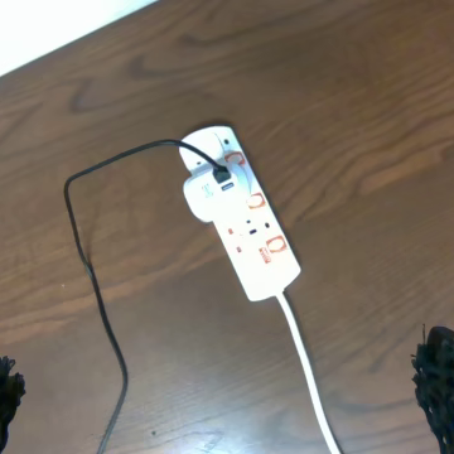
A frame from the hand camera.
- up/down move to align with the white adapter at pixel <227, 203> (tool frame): 9.3 cm down.
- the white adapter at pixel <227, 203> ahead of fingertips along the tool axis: 34.3 cm.
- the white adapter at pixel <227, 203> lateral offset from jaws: 2.7 cm to the right.
